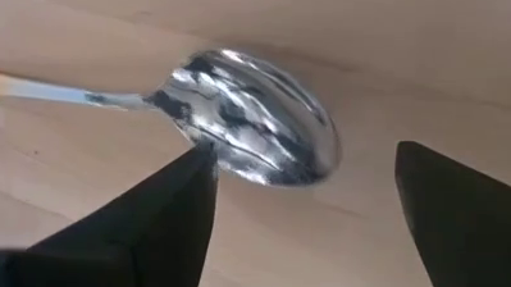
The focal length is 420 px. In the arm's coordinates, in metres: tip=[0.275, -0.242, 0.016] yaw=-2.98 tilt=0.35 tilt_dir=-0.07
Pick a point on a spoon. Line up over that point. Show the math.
Spoon: pixel (238, 105)
Going straight down, the gripper lands at: (316, 150)
Gap right in the image ≈ -0.021 m
Gap up in the image ≈ 0.012 m
Image right, in the arm's axes = (cos(yaw), sin(yaw)) = (cos(-2.98), sin(-2.98)) = (-0.987, -0.161)
Image up, in the arm's axes = (-sin(yaw), cos(yaw)) = (0.161, -0.987)
Move = gap right · image right + gap up · image up = -0.021 · (-0.987, -0.161) + 0.012 · (0.161, -0.987) = (0.023, -0.008) m
Goal = tip + move = (0.275, -0.242) + (0.023, -0.008) = (0.298, -0.250) m
Distance to move = √(0.023² + (-0.008)²) = 0.024 m
Lined up to begin with (within 0.02 m)? 0.024 ≥ 0.02, so no
